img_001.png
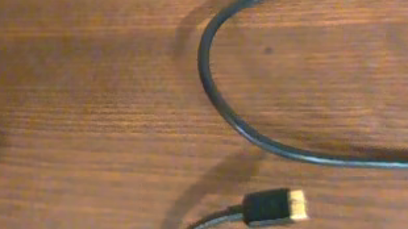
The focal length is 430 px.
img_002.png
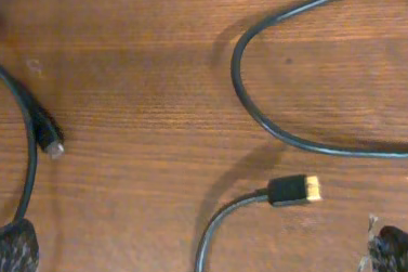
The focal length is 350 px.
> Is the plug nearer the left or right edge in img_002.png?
right
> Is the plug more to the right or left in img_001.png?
right
